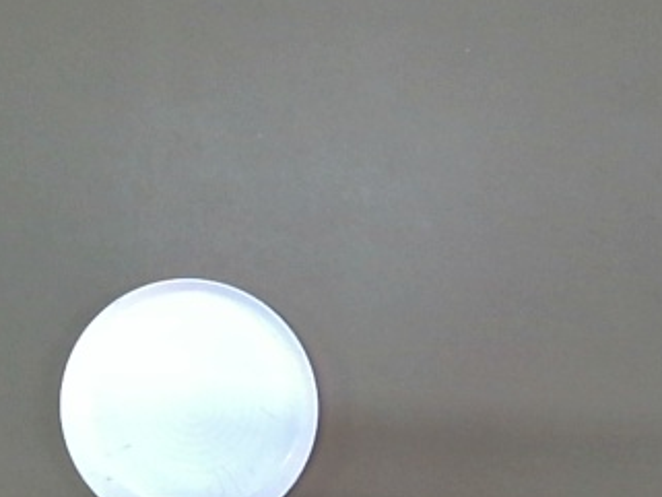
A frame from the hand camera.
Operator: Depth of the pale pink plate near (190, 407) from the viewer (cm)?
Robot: 57.0 cm
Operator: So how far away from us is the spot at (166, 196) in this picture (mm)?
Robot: 584 mm
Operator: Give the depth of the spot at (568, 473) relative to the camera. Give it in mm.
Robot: 566 mm
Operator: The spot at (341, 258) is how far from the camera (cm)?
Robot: 57.8 cm
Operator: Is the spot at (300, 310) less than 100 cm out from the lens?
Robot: yes
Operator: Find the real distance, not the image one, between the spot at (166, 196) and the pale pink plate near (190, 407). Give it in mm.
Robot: 153 mm
